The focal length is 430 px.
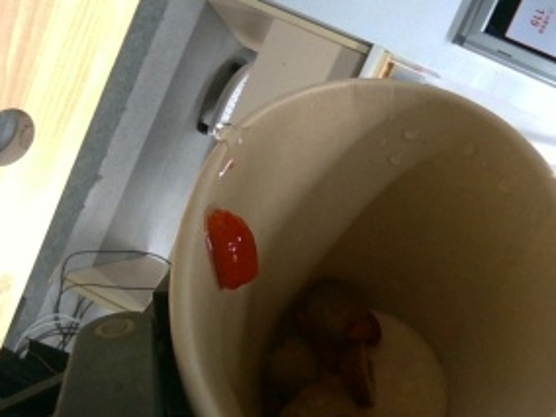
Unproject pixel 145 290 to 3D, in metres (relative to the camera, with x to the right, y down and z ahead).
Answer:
(-0.513, 0.325, 1.738)

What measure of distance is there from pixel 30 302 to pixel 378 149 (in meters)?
1.664

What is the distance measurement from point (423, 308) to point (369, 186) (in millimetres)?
52

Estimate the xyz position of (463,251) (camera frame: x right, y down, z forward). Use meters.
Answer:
(0.053, 0.012, 0.116)

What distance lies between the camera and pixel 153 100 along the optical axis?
161.8cm

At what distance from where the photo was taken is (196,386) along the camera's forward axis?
6.5cm

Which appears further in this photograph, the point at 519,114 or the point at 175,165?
the point at 175,165

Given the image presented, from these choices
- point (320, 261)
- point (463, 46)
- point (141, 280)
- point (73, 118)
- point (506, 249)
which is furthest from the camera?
point (141, 280)

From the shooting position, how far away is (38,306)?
1552 millimetres

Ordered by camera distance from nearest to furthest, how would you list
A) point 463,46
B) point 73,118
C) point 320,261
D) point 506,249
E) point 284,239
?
1. point 506,249
2. point 284,239
3. point 320,261
4. point 73,118
5. point 463,46

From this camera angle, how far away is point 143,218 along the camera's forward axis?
6.350 ft

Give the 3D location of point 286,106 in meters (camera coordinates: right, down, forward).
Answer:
(0.002, -0.022, 0.093)

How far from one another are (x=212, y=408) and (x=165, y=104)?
1737 millimetres

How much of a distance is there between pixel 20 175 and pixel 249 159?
379 mm

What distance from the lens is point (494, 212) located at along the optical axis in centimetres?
9.6

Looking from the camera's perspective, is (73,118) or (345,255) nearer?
(345,255)

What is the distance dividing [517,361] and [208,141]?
7.042ft

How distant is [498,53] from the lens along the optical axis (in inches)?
50.02

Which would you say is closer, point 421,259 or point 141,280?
point 421,259

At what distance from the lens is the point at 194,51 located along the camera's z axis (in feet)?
5.634

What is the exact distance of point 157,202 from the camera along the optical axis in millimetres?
1982

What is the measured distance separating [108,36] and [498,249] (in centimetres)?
42.1

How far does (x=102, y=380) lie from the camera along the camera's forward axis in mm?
61
